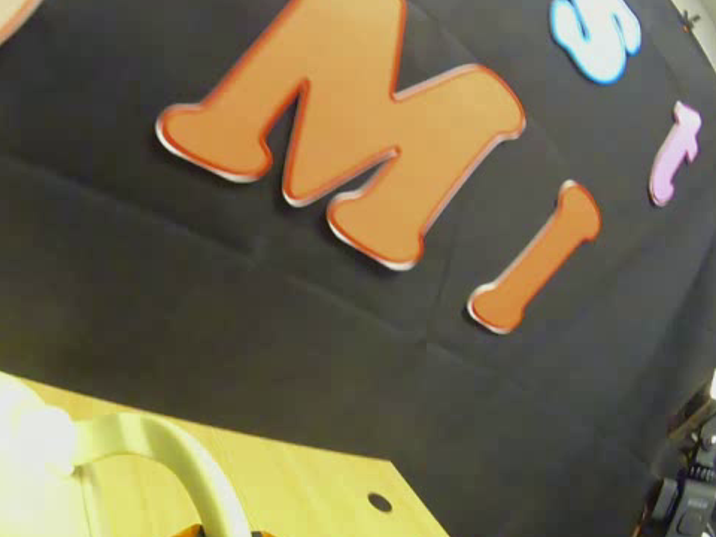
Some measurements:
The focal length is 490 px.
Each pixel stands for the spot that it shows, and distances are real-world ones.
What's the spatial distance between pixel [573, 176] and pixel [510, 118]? ~6.5 inches
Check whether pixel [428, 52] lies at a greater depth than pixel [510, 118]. no
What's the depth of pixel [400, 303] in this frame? ~25.4 inches
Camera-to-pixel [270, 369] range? ~24.6 inches
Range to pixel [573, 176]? ~25.7 inches
